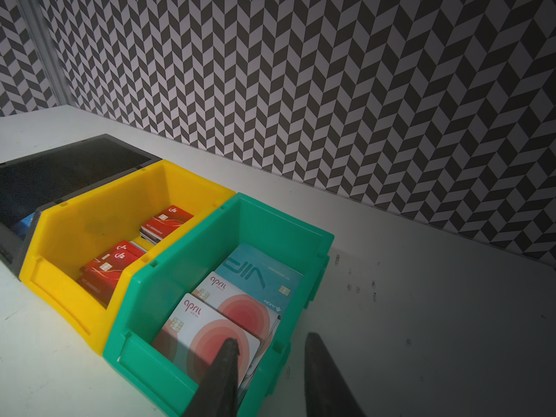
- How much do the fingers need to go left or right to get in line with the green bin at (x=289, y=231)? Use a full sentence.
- For the fingers to line up with the green bin at (x=289, y=231), the hand should shift 1.6 inches to the right.
